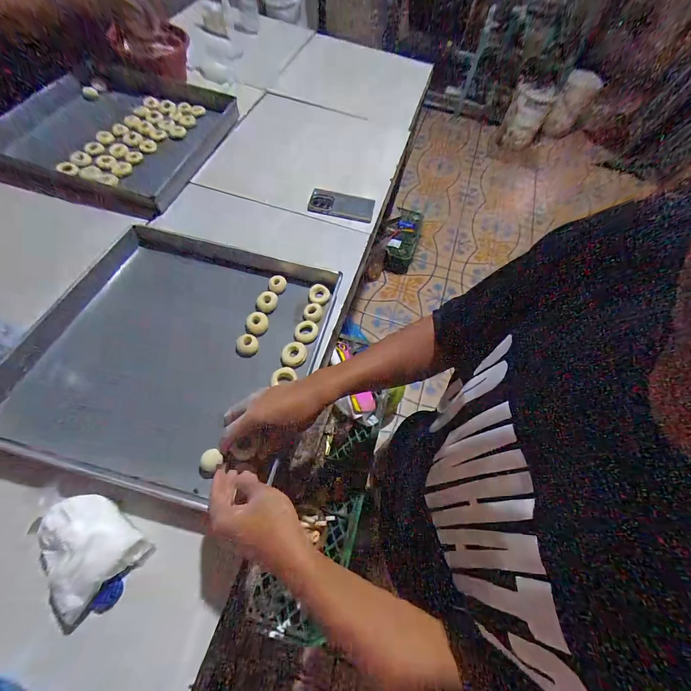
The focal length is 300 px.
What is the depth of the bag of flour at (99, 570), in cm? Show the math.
Edge pixels: (61, 630), (153, 543)
Real size ≈ 16.2 cm
Size in the image = √((153 - 61)² + (630 - 543)²) = 127 px
Distance from the camera = focal length · real size / size in the image = 300 · 16.2 / 127 = 38.3 cm
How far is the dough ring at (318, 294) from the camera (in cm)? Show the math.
Edge pixels: (308, 294), (330, 294)
Real size ≈ 4.7 cm
Size in the image = 330 - 308 = 22 px
Distance from the camera = focal length · real size / size in the image = 300 · 4.7 / 22 = 64.1 cm
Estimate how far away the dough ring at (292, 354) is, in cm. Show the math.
Edge pixels: (280, 354), (307, 354)
Real size ≈ 4.9 cm
Size in the image = 307 - 280 = 27 px
Distance from the camera = focal length · real size / size in the image = 300 · 4.9 / 27 = 54.4 cm
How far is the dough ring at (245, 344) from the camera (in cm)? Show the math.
Edge pixels: (246, 333), (246, 357)
Real size ≈ 4.5 cm
Size in the image = 357 - 333 = 24 px
Distance from the camera = focal length · real size / size in the image = 300 · 4.5 / 24 = 56.2 cm
